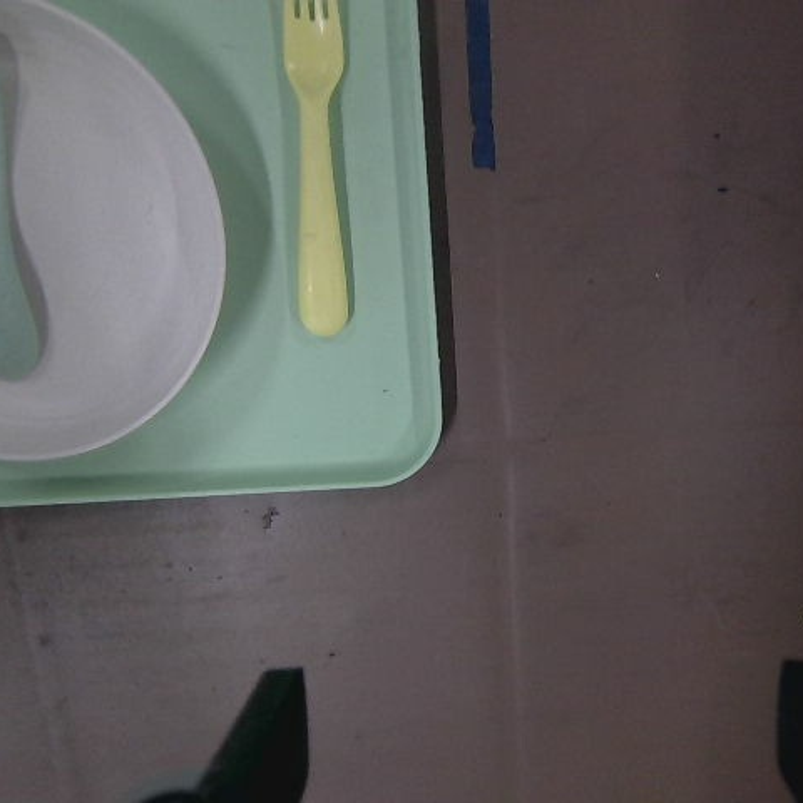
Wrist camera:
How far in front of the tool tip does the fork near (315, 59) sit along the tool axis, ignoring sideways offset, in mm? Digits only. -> 193
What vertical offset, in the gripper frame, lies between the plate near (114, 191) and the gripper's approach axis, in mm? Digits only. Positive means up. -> +132
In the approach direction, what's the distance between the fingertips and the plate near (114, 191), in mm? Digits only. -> 197
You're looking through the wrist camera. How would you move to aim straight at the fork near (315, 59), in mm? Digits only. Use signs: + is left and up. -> [+85, +187]
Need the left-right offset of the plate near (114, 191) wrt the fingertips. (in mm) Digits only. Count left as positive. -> +176
